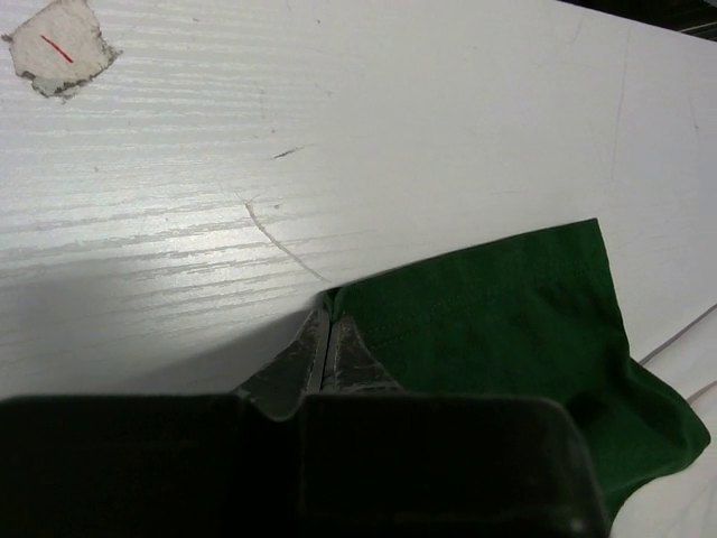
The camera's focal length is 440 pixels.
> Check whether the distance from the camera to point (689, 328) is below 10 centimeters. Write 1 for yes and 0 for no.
0
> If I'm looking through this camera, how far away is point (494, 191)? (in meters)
0.207 meters
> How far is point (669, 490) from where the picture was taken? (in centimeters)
26.0 centimeters
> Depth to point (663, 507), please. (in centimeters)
25.9 centimeters
